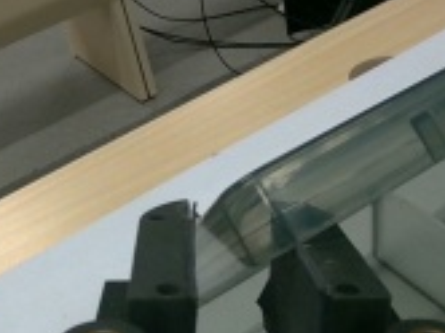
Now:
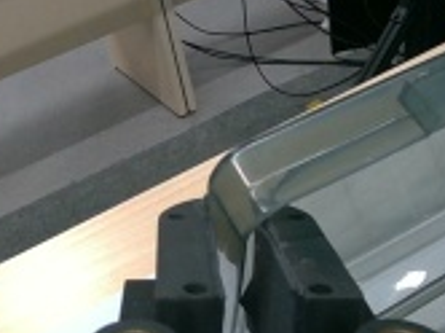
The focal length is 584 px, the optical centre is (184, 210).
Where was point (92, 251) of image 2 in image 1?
[44, 206]
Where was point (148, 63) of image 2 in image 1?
[107, 49]
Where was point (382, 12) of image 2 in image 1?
out of view
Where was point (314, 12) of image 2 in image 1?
out of view
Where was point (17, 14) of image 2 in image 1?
out of view
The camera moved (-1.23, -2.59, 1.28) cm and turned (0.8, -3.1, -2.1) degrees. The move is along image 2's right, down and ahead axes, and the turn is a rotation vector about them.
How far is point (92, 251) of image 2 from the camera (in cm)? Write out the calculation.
In image 1: (44, 206)
Lens distortion: small
Without the rotation = (44, 206) rotated by (-0.8, 3.1, 2.1) degrees = (77, 210)
Disparity in y = 210 - 251 = -41 px
Pixels from centre = 210 - 210 = 0 px
Depth = (focal length * move down - pixels from centre * move ahead) / disparity = (584 * (-2.59) - 0 * 1.28) / (-41) = (-1512.56 - 0) / (-41) = -1512.56 / (-41) = 36.9 cm
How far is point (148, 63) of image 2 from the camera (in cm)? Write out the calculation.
In image 1: (107, 49)
Lens distortion: small
Without the rotation = (107, 49) rotated by (-0.8, 3.1, 2.1) degrees = (145, 56)
Disparity in y = 56 - 63 = -7 px, too small to triangulate
Depth by eye ≈ 186.1 cm
